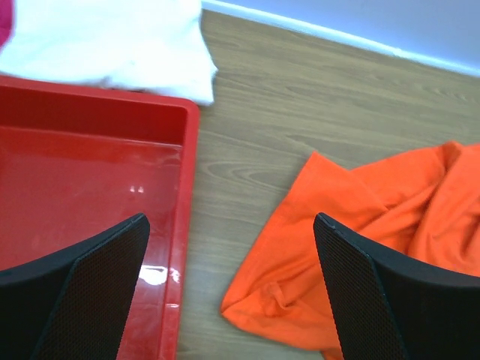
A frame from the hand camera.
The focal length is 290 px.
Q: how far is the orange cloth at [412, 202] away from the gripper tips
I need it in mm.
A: 338
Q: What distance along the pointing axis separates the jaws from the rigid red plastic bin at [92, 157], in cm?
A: 17.9
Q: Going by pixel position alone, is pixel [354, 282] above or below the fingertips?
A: below
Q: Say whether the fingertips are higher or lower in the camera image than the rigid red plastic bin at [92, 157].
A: lower
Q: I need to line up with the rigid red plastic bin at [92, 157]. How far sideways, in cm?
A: 18.1 to the left
